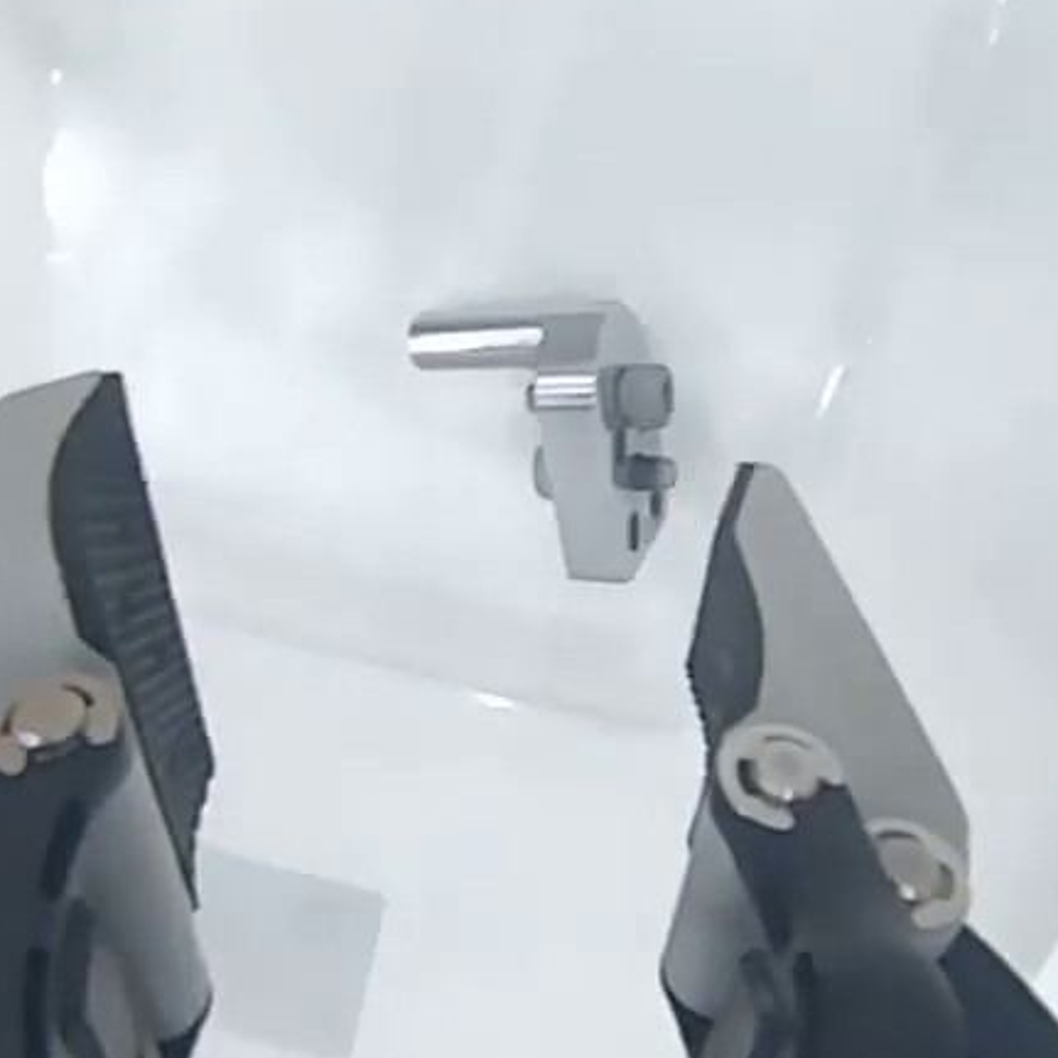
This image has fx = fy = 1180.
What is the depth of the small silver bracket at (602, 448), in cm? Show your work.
Real size: about 4.7 cm
Opposite edges: (499, 306), (659, 526)
Size in pixels = sqrt((659 - 499)^2 + (526 - 306)^2) = 272 px
Distance = focal length * real size / size in pixels = 1180 * 4.7 / 272 = 20.4 cm
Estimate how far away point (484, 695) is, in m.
0.232
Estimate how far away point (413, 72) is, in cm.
17.5
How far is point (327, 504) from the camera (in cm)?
21.5
